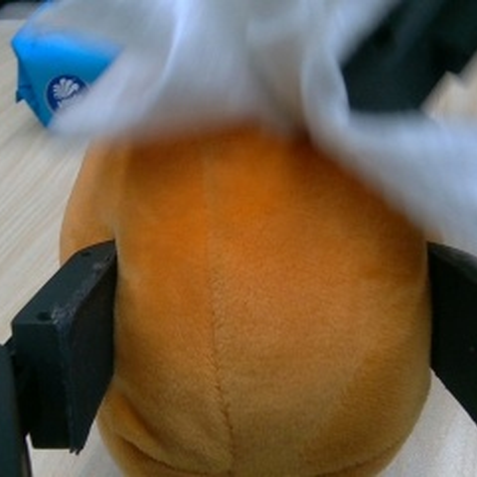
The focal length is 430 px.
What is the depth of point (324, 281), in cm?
7.3
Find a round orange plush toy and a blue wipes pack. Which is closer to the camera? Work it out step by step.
Round orange plush toy: at (269, 384), depth ~ 7.1 cm
Blue wipes pack: at (62, 60), depth ~ 27.8 cm
Depths: 7.1 < 27.8
Answer: round orange plush toy
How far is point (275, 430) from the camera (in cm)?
7.2
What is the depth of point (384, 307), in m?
0.075
